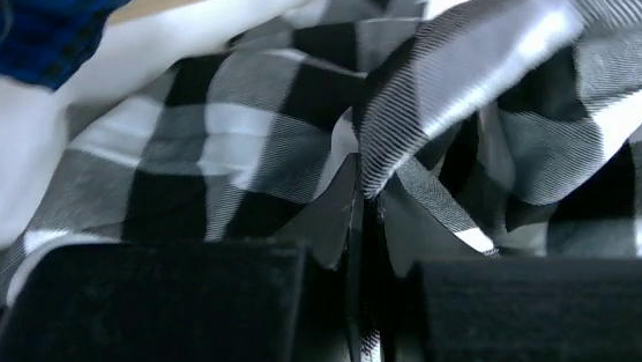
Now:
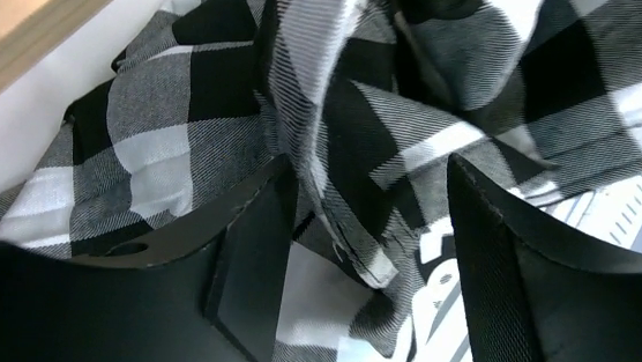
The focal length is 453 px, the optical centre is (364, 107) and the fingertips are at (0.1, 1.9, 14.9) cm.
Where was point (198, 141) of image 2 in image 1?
[278, 132]
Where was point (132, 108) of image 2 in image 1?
[236, 82]
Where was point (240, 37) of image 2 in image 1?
[343, 64]
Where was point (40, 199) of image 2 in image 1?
[129, 120]
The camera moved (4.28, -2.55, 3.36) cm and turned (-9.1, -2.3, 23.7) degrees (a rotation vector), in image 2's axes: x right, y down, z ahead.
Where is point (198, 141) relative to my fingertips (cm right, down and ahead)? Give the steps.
Match in image 1: (278, 132)
Lens distortion: small
Without the rotation = (278, 132) rotated by (9.1, 2.3, -23.7) degrees = (299, 91)
Disparity in x = 299 - 198 = 101 px
Pixels from centre = 299 - 364 = -65 px
Depth = (focal length × move right - pixels from centre × move ahead) / disparity = (453 × 4.28 - (-65) × 3.36) / 101 = (1938.84 - (-218.4)) / 101 = 2157.24 / 101 = 21.4 cm
Right of the camera = (x - centre x) × depth / focal length = (198 - 364) × 21.4 / 453 = -7.8 cm
Down from the camera = (y - centre y) × depth / focal length = (141 - 107) × 21.4 / 453 = 1.6 cm
Offset = (right, down, depth) - fingertips = (-7.8, 1.6, 21.4) - (0.1, 1.9, 14.9) = (-7.9, -0.3, 6.5) cm
Between the fingers? no
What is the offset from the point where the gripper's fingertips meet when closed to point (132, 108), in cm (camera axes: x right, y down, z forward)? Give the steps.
Match in image 1: (236, 82)
Lens distortion: small
Without the rotation = (236, 82) rotated by (9.1, 2.3, -23.7) degrees = (240, 62)
Disparity in x = 240 - 132 = 108 px
Pixels from centre = 240 - 364 = -124 px
Depth = (focal length × move right - pixels from centre × move ahead) / disparity = (453 × 4.28 - (-124) × 3.36) / 108 = (1938.84 - (-416.64)) / 108 = 2355.48 / 108 = 21.8 cm
Right of the camera ≈ -11.3 cm
Down from the camera ≈ 0.0 cm
Offset = (right, down, depth) - fingertips = (-11.3, 0.0, 21.8) - (0.1, 1.9, 14.9) = (-11.4, -1.9, 6.9) cm
Between the fingers? no
